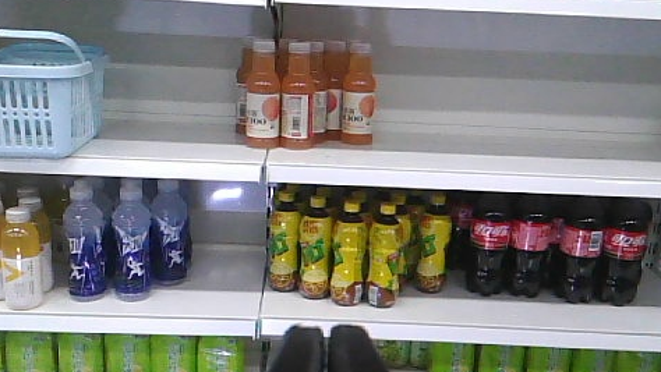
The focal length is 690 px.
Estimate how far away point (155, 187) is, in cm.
137.4
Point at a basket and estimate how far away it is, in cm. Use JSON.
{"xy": [35, 92], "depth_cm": 109.8}
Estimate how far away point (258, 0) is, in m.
1.094
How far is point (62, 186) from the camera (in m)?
1.447
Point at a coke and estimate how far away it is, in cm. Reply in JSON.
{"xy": [629, 218], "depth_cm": 135.9}
